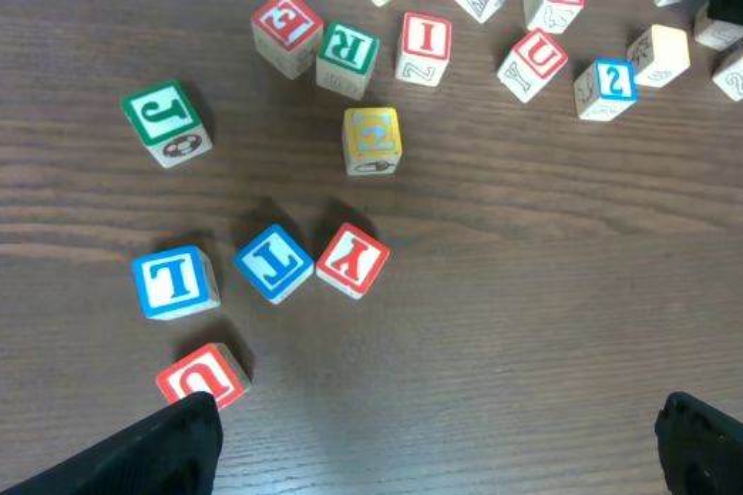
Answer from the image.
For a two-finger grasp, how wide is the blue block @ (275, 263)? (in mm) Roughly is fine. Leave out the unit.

32

